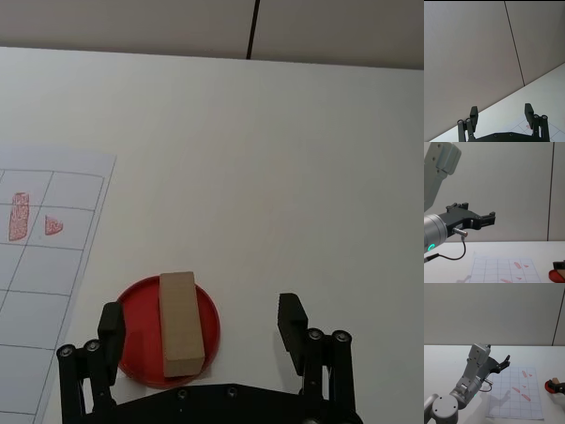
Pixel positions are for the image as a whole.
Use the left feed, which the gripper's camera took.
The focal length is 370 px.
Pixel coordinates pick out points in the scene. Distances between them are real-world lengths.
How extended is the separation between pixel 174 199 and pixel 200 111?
0.341 feet

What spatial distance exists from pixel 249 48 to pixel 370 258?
257 millimetres

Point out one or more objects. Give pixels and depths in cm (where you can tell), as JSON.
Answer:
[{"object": "red dish", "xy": [207, 334]}, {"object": "stamp", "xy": [177, 324], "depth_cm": 18.7}]

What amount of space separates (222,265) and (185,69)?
8.73 inches

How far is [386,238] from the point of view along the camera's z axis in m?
0.287

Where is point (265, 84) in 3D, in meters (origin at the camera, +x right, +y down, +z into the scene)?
(0.054, -0.128, 0.375)

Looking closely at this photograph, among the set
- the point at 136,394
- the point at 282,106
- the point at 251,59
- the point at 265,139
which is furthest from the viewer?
the point at 251,59

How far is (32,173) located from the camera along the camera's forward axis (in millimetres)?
284

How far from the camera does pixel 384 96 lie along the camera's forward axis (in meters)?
0.381

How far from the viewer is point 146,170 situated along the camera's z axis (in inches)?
11.76

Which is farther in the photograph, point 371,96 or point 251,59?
point 251,59

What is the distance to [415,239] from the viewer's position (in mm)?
289

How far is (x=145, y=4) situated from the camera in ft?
1.172

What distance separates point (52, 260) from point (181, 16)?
0.889ft

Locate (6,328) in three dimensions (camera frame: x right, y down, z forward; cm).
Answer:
(-12.2, 6.9, 21.1)

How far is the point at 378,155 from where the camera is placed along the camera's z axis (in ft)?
1.105

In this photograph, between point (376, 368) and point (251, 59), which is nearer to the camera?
point (376, 368)

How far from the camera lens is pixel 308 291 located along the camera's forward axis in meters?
0.252
